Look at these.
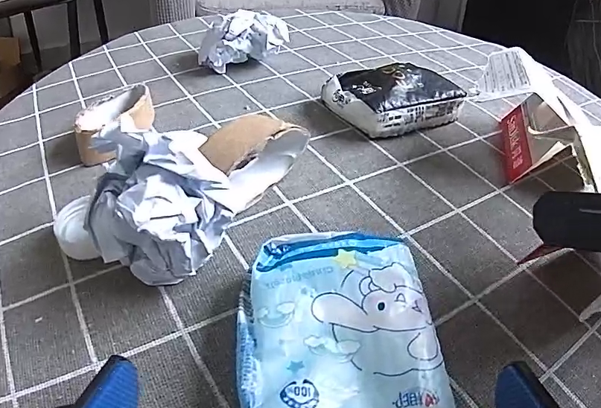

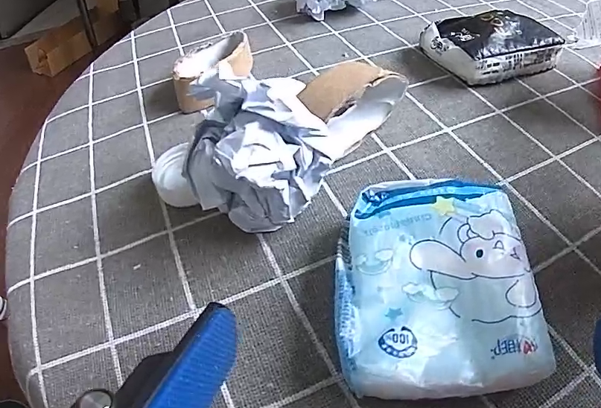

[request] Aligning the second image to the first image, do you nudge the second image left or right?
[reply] Left
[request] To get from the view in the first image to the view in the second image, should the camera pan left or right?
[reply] Left
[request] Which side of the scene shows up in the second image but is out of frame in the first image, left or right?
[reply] Left
